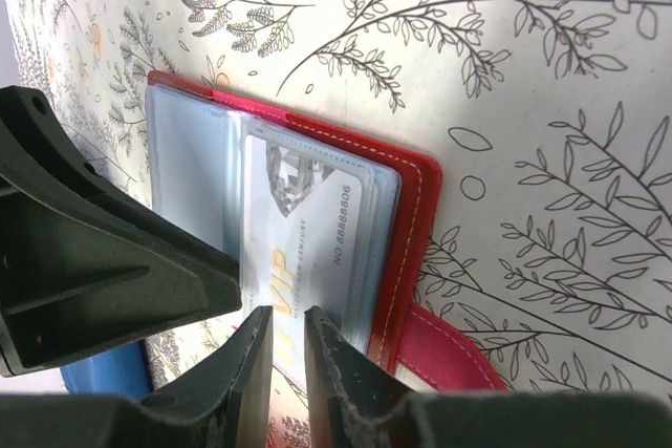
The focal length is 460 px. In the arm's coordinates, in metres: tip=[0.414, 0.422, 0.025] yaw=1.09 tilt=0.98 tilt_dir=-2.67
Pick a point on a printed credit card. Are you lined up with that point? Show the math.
Printed credit card: pixel (303, 196)
Spot straight below the gripper: (326, 297)
Offset right in the picture ≈ 0.000 m
Offset up in the picture ≈ 0.037 m
Picture right, in the arm's axes = (cos(yaw), sin(yaw)) = (cos(1.09), sin(1.09)) = (0.462, 0.887)
Picture up, in the arm's axes = (-sin(yaw), cos(yaw)) = (-0.887, 0.462)
Move = offset right * picture right + offset up * picture up = 0.000 * (0.462, 0.887) + 0.037 * (-0.887, 0.462) = (-0.033, 0.017) m
Target = tip + move = (0.414, 0.422) + (-0.033, 0.017) = (0.381, 0.439) m
Distance to move = sqrt((-0.033)^2 + 0.017^2) = 0.037 m
Lined up (within 0.02 m)? 0.037 >= 0.02, so no
